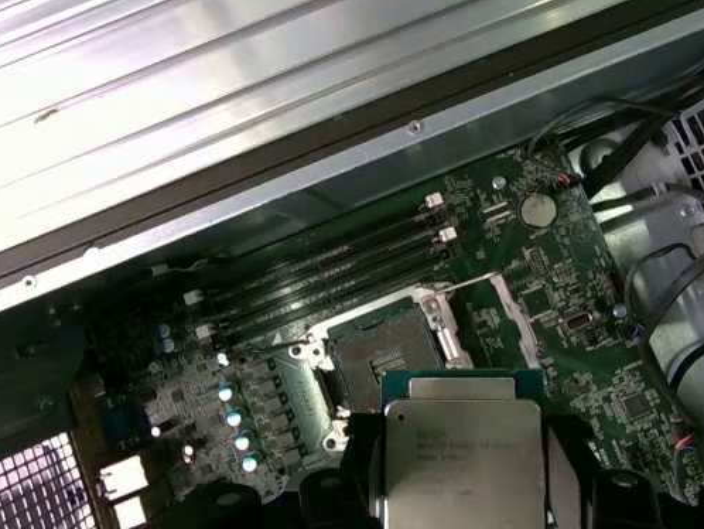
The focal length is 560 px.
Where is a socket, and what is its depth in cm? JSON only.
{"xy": [383, 352], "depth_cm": 32.0}
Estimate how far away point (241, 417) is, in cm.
31.6
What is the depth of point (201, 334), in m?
0.309
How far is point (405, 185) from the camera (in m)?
0.328
